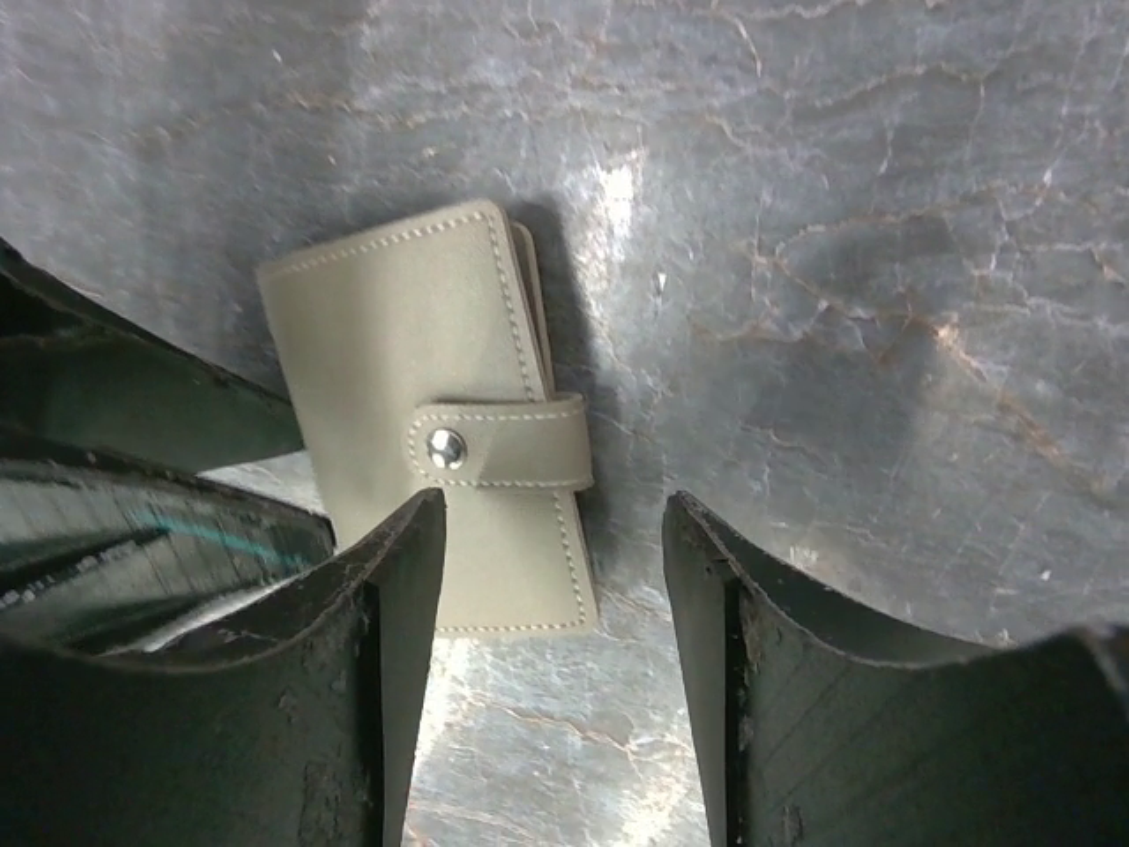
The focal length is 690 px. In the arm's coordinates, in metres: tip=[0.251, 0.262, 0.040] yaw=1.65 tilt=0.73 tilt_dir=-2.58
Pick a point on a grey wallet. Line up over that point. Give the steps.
Grey wallet: pixel (410, 334)
Going straight down, the gripper lands at: (570, 490)
Gap right in the image ≈ -0.036 m
Gap up in the image ≈ 0.035 m
Image right, in the arm's axes = (cos(yaw), sin(yaw)) = (cos(1.65), sin(1.65)) = (-0.079, 0.997)
Image up, in the arm's axes = (-sin(yaw), cos(yaw)) = (-0.997, -0.079)
Move = gap right × image right + gap up × image up = -0.036 × (-0.079, 0.997) + 0.035 × (-0.997, -0.079) = (-0.032, -0.039) m
Target = tip + move = (0.251, 0.262) + (-0.032, -0.039) = (0.219, 0.223) m
Distance to move = √((-0.032)² + (-0.039)²) = 0.050 m
Lined up to begin with (within 0.02 m)? 0.050 ≥ 0.02, so no
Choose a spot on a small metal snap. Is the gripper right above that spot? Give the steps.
Small metal snap: pixel (445, 442)
Going straight down, the gripper lands at: (570, 490)
Gap right in the image ≈ -0.027 m
Gap up in the image ≈ 0.011 m
Image right, in the arm's axes = (cos(yaw), sin(yaw)) = (cos(1.65), sin(1.65)) = (-0.079, 0.997)
Image up, in the arm's axes = (-sin(yaw), cos(yaw)) = (-0.997, -0.079)
Move = gap right × image right + gap up × image up = -0.027 × (-0.079, 0.997) + 0.011 × (-0.997, -0.079) = (-0.009, -0.028) m
Target = tip + move = (0.251, 0.262) + (-0.009, -0.028) = (0.242, 0.234) m
Distance to move = √((-0.009)² + (-0.028)²) = 0.029 m
Lined up (within 0.02 m)? 0.029 ≥ 0.02, so no
